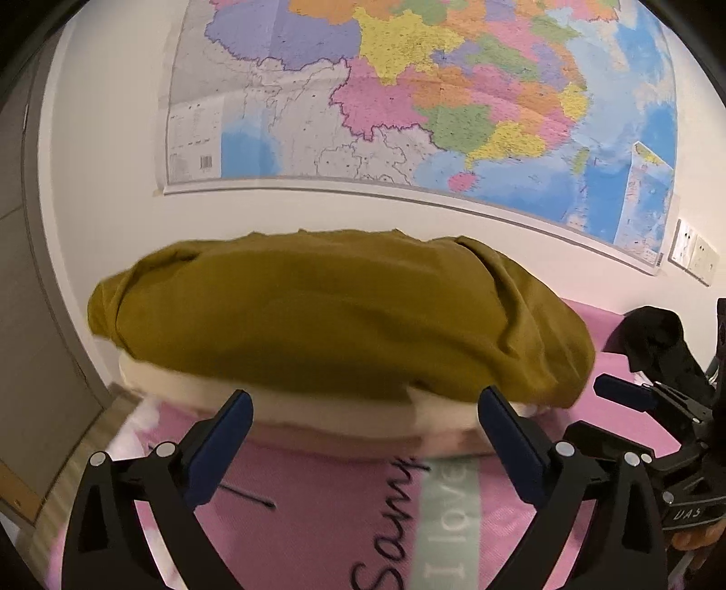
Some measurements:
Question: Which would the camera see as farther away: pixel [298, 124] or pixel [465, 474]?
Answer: pixel [298, 124]

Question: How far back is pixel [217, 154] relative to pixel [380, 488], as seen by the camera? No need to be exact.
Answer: ~16 centimeters

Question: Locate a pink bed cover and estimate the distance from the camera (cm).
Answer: [317, 513], 15 centimeters

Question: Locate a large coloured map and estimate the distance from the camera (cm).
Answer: [431, 100], 26 centimeters

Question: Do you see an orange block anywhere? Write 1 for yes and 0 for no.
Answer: 0

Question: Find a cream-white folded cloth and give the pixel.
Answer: [317, 413]

